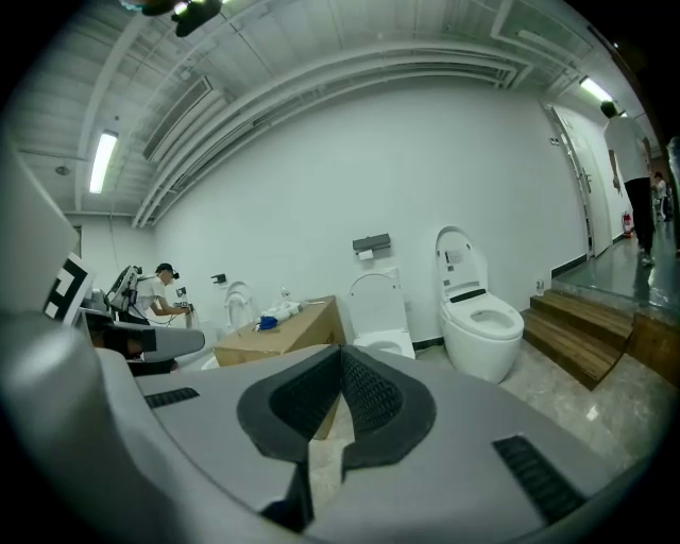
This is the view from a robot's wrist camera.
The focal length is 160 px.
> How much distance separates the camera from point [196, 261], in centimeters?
Approx. 174.6 cm
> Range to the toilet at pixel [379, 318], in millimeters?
Approx. 1009 mm
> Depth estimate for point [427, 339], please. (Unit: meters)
Approx. 1.261 m
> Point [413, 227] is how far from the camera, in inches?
Approx. 46.7 in
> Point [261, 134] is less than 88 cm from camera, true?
No
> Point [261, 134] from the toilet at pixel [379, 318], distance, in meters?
Approx. 2.129 m
